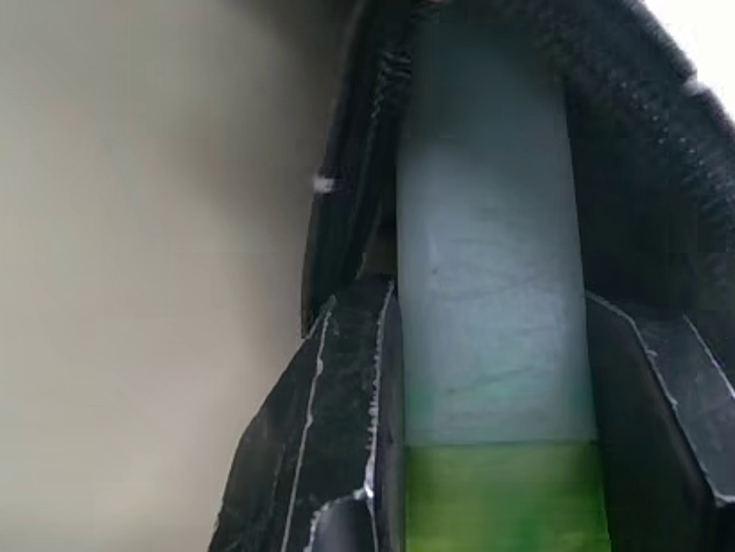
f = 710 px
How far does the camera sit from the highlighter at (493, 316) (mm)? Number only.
84
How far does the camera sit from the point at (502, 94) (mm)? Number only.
89
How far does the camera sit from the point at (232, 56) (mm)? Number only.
110
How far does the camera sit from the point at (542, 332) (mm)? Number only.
83
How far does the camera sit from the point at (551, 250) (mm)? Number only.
86
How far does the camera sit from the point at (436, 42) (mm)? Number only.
91
